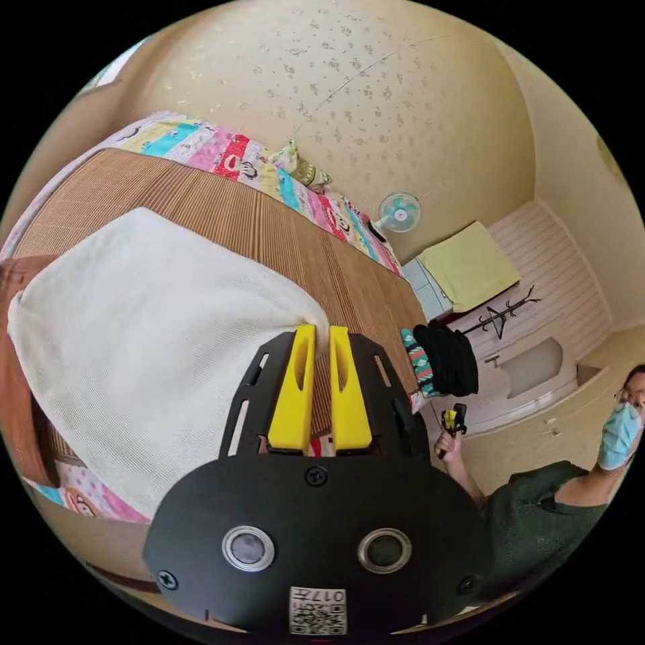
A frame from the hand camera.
The camera is separated from the surface at (x=230, y=187) by 572 millimetres.
The surface at (x=403, y=227) sits 1627 millimetres from the camera.
As the crow flies, the surface at (x=338, y=222) to the surface at (x=304, y=244) is 600 millimetres.
The surface at (x=311, y=224) lies at roughly 888 millimetres from the camera.
From where the picture was taken, the surface at (x=373, y=336) is about 788 millimetres away.
